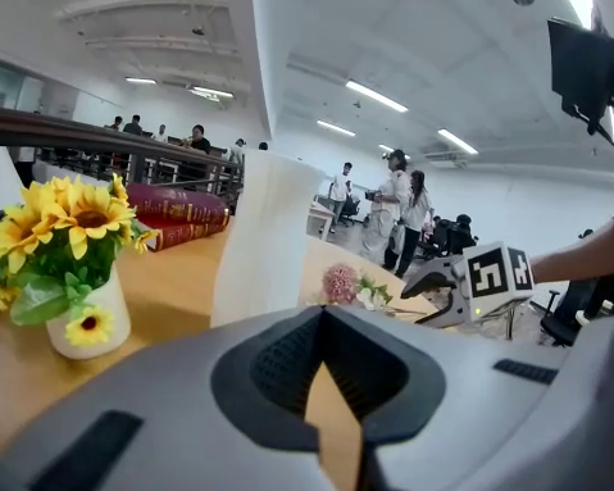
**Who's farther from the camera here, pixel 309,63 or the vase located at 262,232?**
It would be pixel 309,63.

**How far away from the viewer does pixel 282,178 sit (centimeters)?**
About 13.8 centimeters.

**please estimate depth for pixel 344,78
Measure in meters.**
3.015 meters or so.

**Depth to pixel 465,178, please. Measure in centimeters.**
The camera is 407.9 centimeters from pixel 465,178.

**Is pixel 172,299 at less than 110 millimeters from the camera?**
No.

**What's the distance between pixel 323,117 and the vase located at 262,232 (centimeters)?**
That's roughly 609.7 centimeters.

